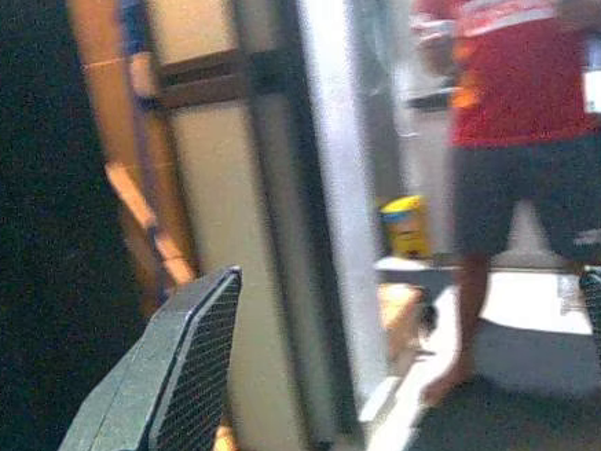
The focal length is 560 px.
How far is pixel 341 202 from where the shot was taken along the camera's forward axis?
1.351 meters

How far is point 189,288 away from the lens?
10.6 cm

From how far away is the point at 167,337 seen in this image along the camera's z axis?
3.39 inches

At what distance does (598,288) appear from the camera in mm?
102

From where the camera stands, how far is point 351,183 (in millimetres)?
1391

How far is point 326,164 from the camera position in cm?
128.5

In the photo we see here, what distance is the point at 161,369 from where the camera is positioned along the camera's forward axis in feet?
0.263
